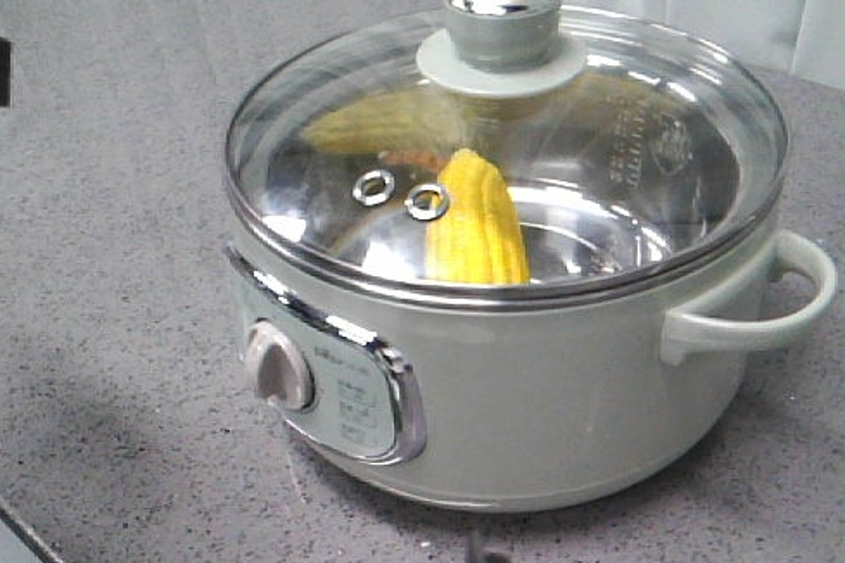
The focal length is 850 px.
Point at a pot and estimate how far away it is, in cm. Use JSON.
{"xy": [541, 392], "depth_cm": 31.5}
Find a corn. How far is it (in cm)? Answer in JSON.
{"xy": [476, 242], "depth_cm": 36.6}
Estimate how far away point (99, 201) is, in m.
0.60
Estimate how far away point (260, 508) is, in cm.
40.1
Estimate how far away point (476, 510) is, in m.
0.36
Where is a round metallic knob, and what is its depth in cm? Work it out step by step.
Pixel: (275, 366)
Opposite edges: (254, 326), (296, 411)
Apparent size = sqrt((296 - 254)^2 + (411 - 326)^2) = 95 px
True size: about 3.8 cm
Depth = focal length * true size / apparent size = 850 * 3.8 / 95 = 34.0 cm
